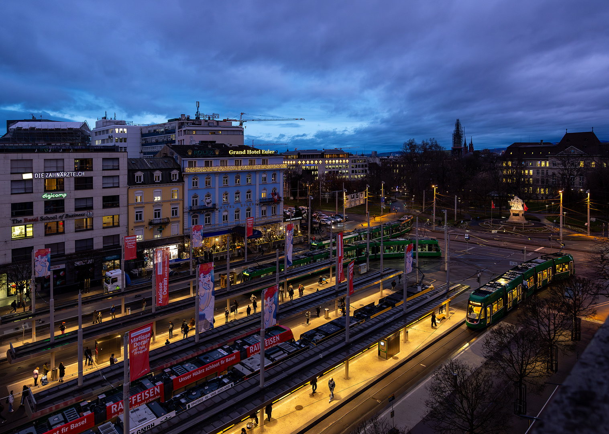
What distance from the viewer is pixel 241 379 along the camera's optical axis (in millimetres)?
24891

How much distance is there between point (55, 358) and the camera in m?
32.3

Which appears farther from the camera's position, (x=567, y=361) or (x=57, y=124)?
(x=57, y=124)

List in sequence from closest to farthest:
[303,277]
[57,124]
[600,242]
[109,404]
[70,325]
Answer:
1. [109,404]
2. [70,325]
3. [303,277]
4. [600,242]
5. [57,124]

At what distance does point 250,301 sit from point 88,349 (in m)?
17.4

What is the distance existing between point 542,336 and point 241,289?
27.3 meters

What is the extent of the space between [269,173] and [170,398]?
1935 inches

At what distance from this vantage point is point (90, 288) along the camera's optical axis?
154ft

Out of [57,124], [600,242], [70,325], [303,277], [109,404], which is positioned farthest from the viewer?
[57,124]

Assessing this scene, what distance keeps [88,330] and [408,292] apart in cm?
2994

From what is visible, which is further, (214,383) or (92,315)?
(92,315)

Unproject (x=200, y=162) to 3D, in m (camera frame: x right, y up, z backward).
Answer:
(-16.43, 8.63, -59.72)

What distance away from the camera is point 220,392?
22.8 m

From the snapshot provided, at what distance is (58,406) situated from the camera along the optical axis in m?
21.9

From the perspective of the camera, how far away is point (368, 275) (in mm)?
45906

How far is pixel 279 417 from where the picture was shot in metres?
24.7

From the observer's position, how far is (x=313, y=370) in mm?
23750

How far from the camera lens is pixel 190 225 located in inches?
2319

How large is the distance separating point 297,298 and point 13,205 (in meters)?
34.5

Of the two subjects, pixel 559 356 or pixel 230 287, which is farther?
pixel 230 287

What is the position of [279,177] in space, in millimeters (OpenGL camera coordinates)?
(-4662, 7482, -71062)

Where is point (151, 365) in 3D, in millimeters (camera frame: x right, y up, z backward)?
(-10598, -10251, -26219)

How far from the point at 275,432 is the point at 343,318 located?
12.2 m
